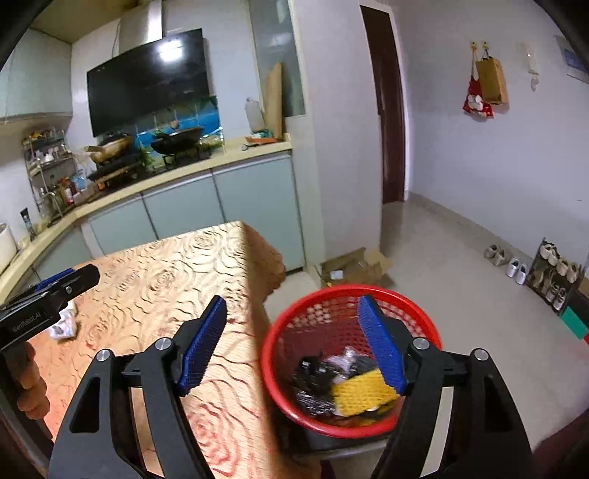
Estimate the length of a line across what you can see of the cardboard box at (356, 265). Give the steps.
True size ≈ 36.3 cm
Endpoints: (316, 268), (392, 264)
Apparent size = sqrt((392 - 316)^2 + (268 - 264)^2) = 76 px
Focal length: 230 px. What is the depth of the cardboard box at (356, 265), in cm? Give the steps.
Distance from the camera = focal length * true size / apparent size = 230 * 36.3 / 76 = 109.9 cm
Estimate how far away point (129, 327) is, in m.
0.268
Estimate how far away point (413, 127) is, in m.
1.741
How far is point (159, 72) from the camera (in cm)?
91.9
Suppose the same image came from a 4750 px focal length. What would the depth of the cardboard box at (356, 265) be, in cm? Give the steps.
Distance from the camera = focal length * true size / apparent size = 4750 * 36.3 / 76 = 2268.8 cm
